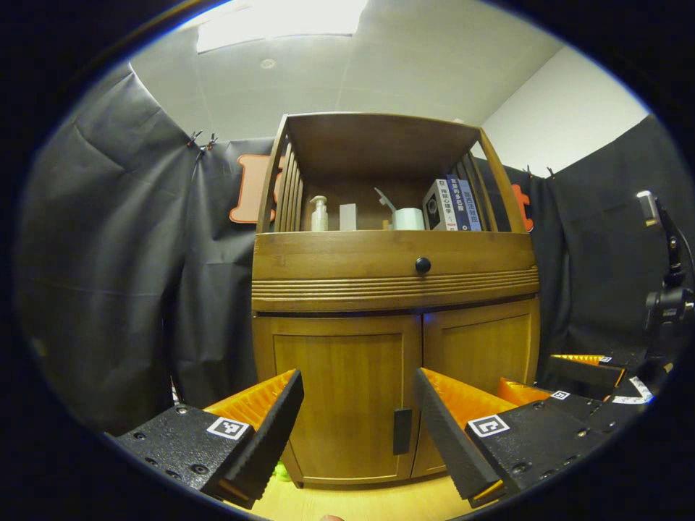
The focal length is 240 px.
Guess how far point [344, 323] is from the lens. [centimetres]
35.5 cm.
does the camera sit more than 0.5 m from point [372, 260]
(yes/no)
No.
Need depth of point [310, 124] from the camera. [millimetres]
575 mm.
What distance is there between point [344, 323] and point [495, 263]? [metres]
0.306 m.
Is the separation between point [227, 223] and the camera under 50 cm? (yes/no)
No.
